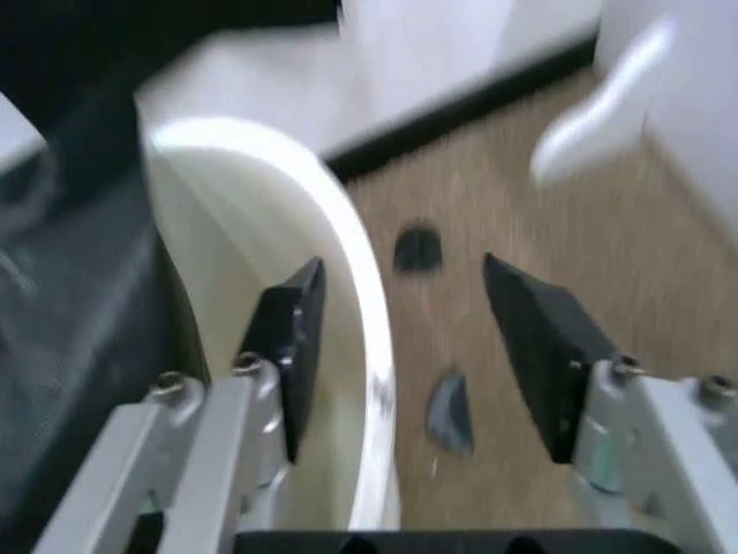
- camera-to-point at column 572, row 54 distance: 0.502 m
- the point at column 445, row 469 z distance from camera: 0.376 m
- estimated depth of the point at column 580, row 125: 0.448 m
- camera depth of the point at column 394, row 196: 0.519 m
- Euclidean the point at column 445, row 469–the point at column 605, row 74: 0.457 m
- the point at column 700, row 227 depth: 0.411 m
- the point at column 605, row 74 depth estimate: 0.511 m
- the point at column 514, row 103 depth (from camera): 0.523 m
